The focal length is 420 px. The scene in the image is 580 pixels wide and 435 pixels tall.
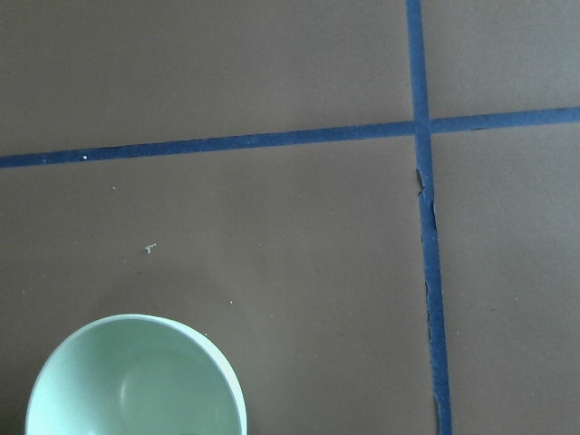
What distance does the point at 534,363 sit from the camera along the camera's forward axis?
10.49 inches

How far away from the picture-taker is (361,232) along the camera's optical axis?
289 millimetres

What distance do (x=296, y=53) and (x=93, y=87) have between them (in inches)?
6.38

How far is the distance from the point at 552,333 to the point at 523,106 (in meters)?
0.150

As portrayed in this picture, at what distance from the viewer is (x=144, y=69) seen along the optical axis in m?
0.324

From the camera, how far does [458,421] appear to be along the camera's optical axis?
0.270 meters

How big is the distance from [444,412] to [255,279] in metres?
0.152

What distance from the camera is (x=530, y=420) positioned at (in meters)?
0.264

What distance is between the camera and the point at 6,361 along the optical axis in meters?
0.321

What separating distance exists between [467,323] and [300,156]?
0.523 feet

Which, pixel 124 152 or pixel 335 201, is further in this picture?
pixel 124 152

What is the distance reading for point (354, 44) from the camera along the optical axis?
30.1 centimetres

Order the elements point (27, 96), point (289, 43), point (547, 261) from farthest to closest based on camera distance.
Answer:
1. point (27, 96)
2. point (289, 43)
3. point (547, 261)

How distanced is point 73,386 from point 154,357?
0.169 ft

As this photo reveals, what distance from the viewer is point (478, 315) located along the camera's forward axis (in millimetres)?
274

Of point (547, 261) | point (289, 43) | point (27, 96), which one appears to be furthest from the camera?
point (27, 96)

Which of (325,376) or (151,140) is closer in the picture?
(325,376)

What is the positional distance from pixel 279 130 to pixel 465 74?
134mm

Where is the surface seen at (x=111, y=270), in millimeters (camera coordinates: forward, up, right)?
(315, -41, -134)

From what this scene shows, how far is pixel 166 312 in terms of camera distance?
30.6 centimetres

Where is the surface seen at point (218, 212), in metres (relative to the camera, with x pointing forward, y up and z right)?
(0.306, 0.003, -0.053)

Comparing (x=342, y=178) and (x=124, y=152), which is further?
(x=124, y=152)

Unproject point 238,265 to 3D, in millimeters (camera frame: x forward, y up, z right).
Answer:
(300, -36, -38)
